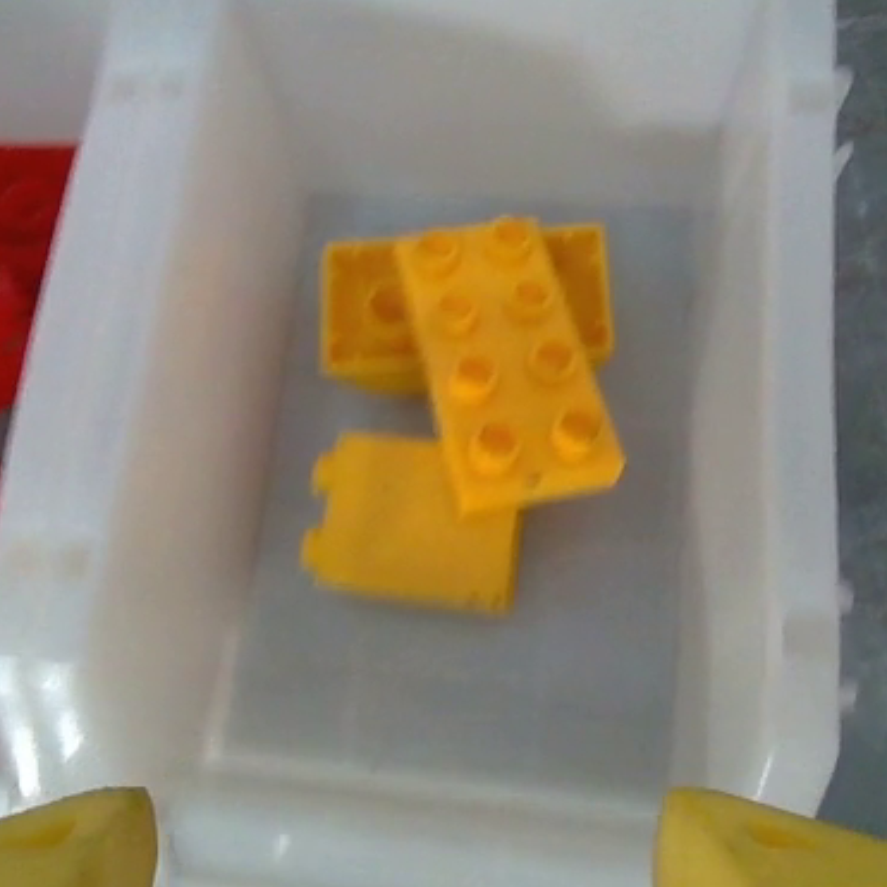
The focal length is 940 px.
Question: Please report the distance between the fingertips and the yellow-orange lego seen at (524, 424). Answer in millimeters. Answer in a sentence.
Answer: The gap from the gripper tips to the yellow-orange lego seen at (524, 424) is around 101 millimeters.

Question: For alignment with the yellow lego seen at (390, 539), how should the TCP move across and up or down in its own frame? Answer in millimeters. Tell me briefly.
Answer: Move 3 millimeters left and 20 millimeters down.

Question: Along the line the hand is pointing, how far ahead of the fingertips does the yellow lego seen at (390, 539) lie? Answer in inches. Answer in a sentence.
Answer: Projected onto the approach axis, the distance from the fingertips to the yellow lego seen at (390, 539) comes to 3.8 inches.

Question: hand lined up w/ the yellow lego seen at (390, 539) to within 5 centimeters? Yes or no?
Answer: yes

